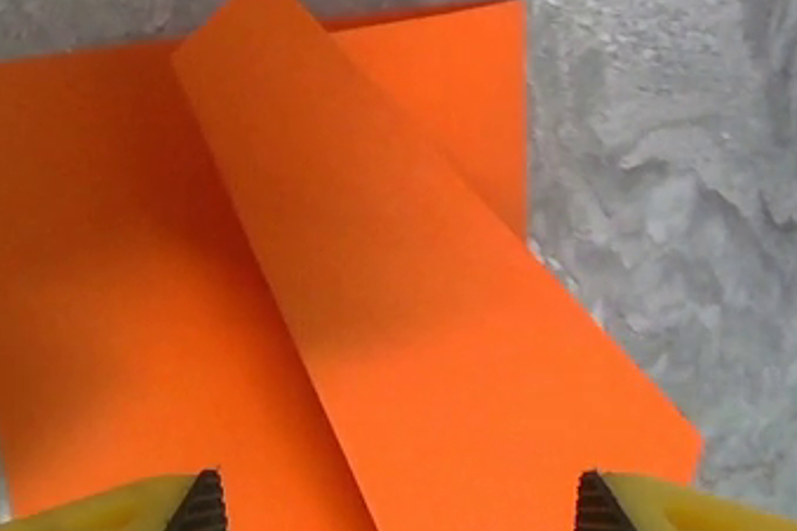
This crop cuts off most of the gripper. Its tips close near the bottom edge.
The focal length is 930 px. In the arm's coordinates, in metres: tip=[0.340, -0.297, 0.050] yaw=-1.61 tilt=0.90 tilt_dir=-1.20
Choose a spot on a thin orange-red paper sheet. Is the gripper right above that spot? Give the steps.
Thin orange-red paper sheet: at (252, 264)
Where the gripper would land: (209, 440)
Offset right in the picture ~ 0.007 m
Offset up in the picture ~ 0.021 m
Picture right, in the arm's axes = (cos(yaw), sin(yaw)) = (cos(-1.61), sin(-1.61)) = (-0.039, -0.999)
Picture up, in the arm's axes = (-sin(yaw), cos(yaw)) = (0.999, -0.039)
Move = offset right * picture right + offset up * picture up = 0.007 * (-0.039, -0.999) + 0.021 * (0.999, -0.039) = (0.021, -0.008) m
Target = tip + move = (0.340, -0.297) + (0.021, -0.008) = (0.361, -0.305) m
Length of the move = sqrt(0.021**2 + (-0.008)**2) = 0.022 m
Lined up (within 0.02 m)? 0.022 >= 0.02, so no
